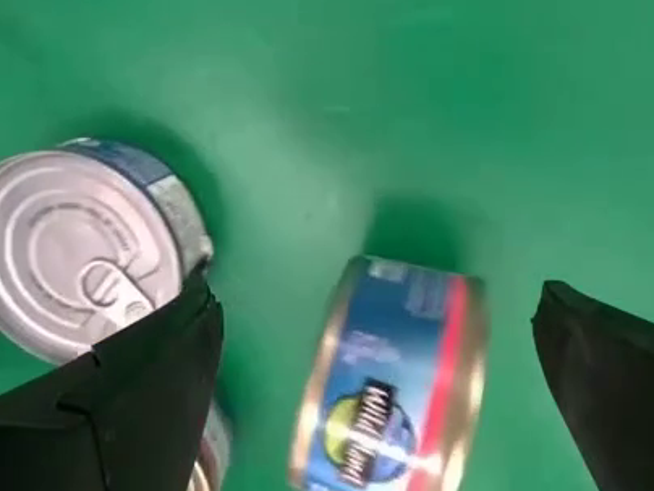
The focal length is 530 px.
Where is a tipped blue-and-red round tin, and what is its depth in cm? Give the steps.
Position in the image: (387, 381)
Edge pixels: (312, 371), (479, 409)
Size in the image = sqrt((479 - 312)^2 + (409 - 371)^2) = 171 px
Real size: about 4.5 cm
Depth = focal length * real size / size in the image = 530 * 4.5 / 171 = 13.9 cm
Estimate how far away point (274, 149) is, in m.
0.197
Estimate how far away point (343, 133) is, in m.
0.193
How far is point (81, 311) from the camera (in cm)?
19.4
